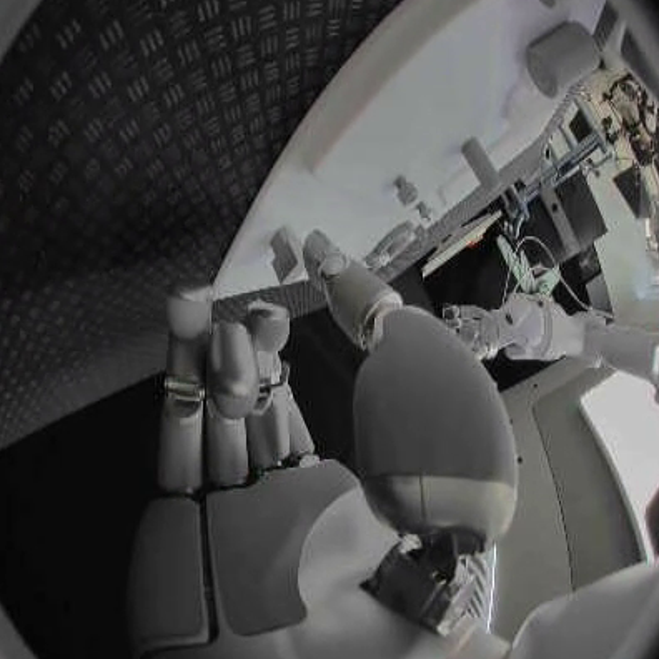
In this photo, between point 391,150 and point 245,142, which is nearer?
point 245,142

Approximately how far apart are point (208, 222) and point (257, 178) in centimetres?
3.2

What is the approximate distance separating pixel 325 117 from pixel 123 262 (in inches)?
4.37

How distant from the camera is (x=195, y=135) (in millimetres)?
62

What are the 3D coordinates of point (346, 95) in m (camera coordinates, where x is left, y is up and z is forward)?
(-0.008, 0.077, 0.073)

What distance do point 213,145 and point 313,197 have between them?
0.069 meters

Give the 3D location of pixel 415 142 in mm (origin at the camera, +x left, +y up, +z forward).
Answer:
(-52, 90, 111)

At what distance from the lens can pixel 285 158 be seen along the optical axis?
9.4 centimetres

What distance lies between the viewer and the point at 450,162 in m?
0.160

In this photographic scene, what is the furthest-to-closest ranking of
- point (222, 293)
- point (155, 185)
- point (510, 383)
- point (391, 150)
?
1. point (510, 383)
2. point (222, 293)
3. point (391, 150)
4. point (155, 185)

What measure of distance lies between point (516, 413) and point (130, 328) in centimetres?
284.2

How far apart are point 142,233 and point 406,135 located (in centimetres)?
14.1

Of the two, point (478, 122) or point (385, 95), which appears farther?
point (478, 122)

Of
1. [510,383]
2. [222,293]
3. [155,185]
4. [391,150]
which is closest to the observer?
[155,185]

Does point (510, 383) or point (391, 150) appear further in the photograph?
point (510, 383)

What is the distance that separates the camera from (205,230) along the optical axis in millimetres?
108

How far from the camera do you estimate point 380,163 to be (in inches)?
4.63

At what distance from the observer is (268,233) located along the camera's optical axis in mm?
138

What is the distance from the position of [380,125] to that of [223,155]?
71 millimetres

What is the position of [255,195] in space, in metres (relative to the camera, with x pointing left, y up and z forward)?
(0.040, 0.060, 0.111)

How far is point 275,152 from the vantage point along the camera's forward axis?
9.4 cm

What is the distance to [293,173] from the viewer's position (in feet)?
0.341

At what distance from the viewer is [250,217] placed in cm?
11.5
